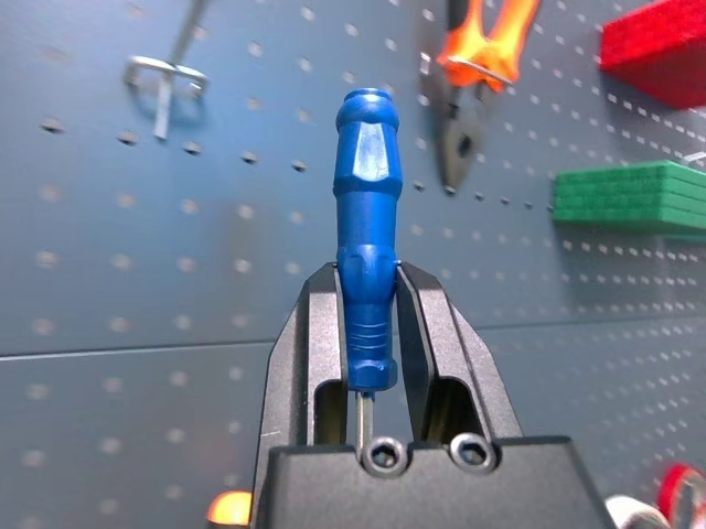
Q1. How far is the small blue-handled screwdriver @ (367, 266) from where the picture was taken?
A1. 4.7 in

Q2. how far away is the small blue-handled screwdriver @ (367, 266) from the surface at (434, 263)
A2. 5.8 in

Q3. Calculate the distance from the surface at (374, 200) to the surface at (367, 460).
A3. 2.9 in

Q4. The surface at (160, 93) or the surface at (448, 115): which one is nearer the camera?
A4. the surface at (160, 93)

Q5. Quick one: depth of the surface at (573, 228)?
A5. 13.3 in

